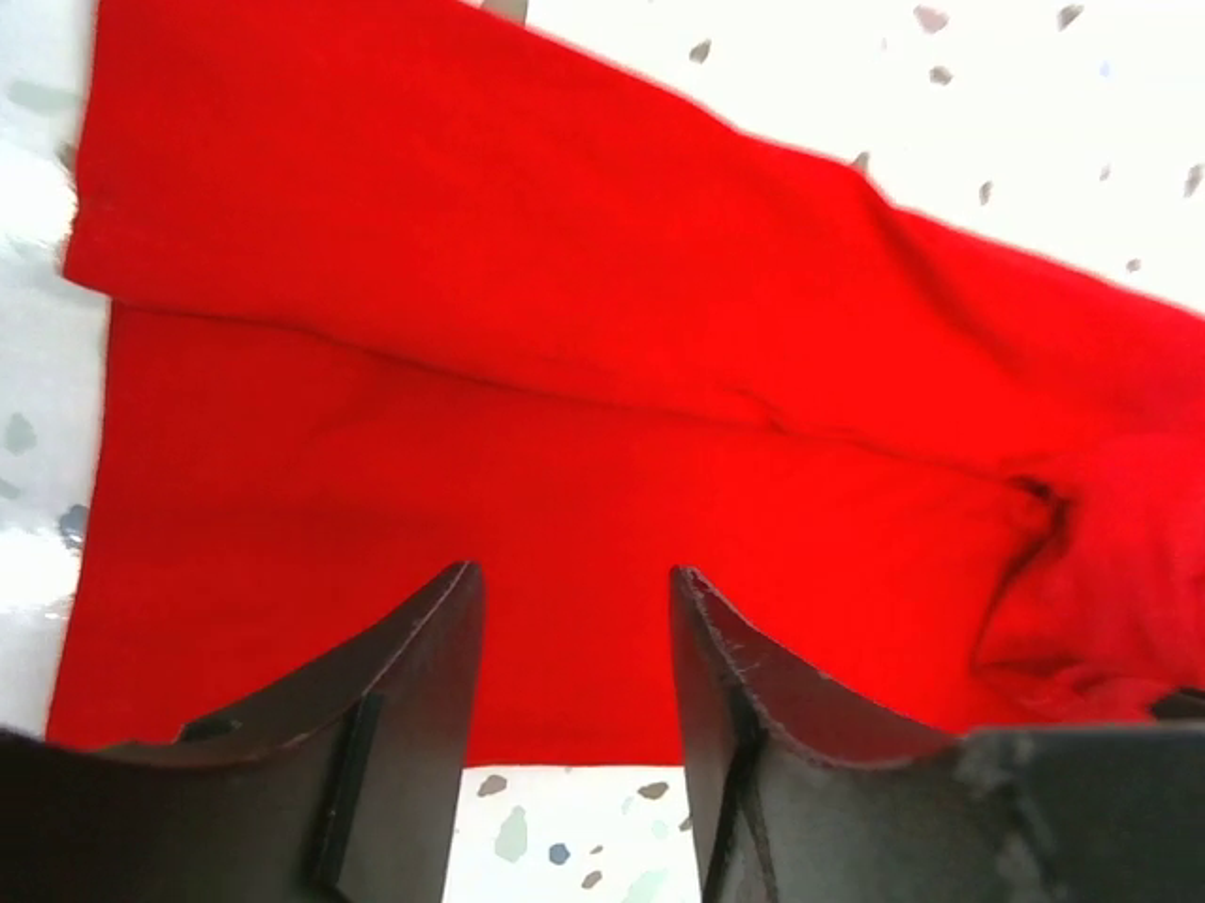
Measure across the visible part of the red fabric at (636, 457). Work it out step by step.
Actual size ≈ 22.9 cm
Edge pixels: (625, 760), (650, 87)
Size in pixels = √((650 − 625)² + (760 − 87)²) = 673 px
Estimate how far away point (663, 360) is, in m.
0.244
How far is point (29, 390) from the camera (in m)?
0.174
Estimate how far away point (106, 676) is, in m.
0.189
